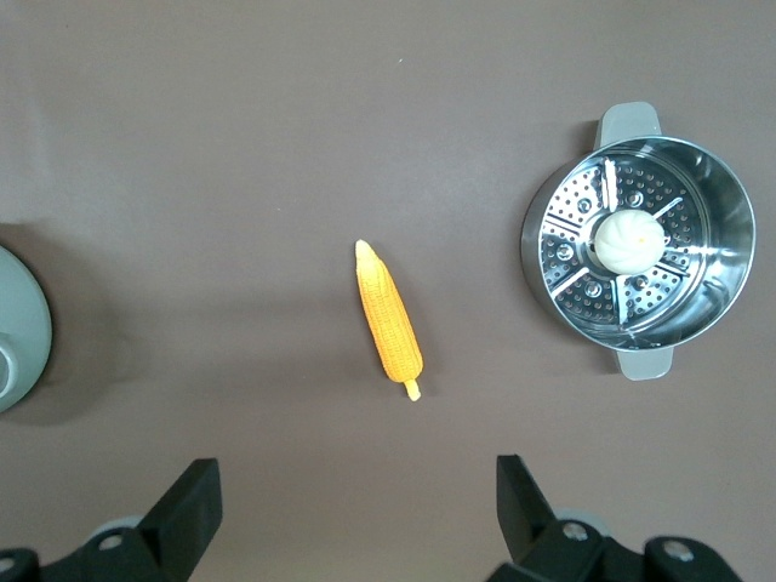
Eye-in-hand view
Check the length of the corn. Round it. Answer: Roughly 21 cm.
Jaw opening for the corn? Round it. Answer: My estimate is 5 cm.
